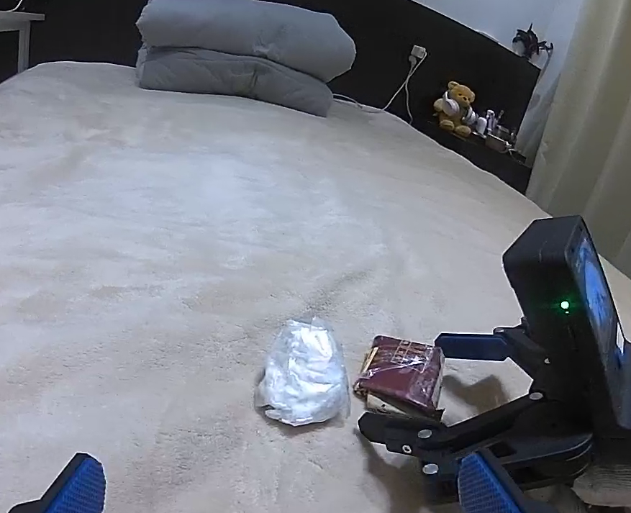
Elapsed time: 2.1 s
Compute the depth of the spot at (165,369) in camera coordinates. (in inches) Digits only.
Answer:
9.1
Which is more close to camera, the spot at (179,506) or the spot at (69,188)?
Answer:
spot at (179,506)
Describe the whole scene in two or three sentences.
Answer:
A bed with a fluffy cream cover fills most of the view, with grey folded bedding stacked near a dark headboard. In the foreground, a crumpled, shiny whitish plastic bundle lies beside a dark red-brown packet, next to a black gripper device with a green light. A teddy bear and some small items sit on a dark surface in the background, near a pale curtain.
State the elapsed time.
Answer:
2.1 s
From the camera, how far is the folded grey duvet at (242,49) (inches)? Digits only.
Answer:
49.2
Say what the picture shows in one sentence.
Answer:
A black gripper device is next to a dark red-brown packet and a crumpled whitish plastic bundle on a cream-covered bed.
